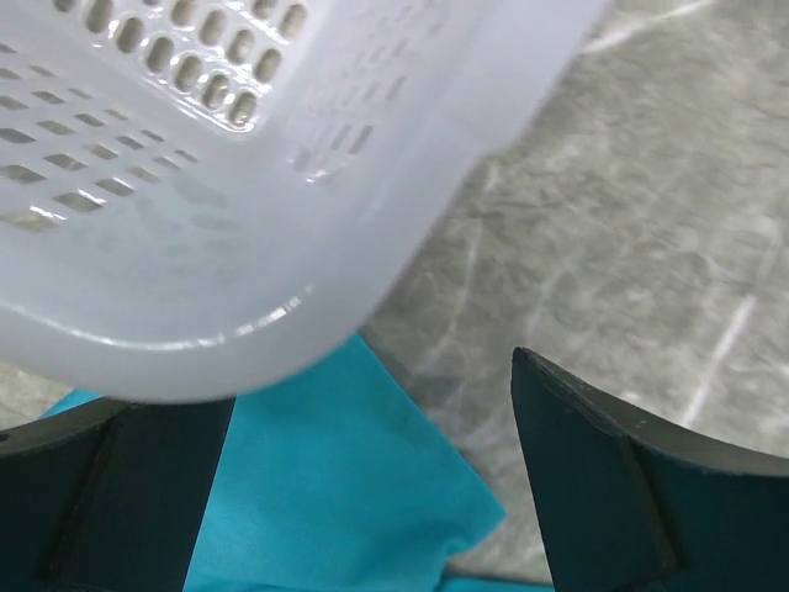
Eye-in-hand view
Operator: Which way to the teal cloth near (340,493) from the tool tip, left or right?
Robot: left
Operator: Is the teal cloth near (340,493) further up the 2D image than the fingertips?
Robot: no
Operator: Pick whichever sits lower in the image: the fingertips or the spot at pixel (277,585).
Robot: the spot at pixel (277,585)
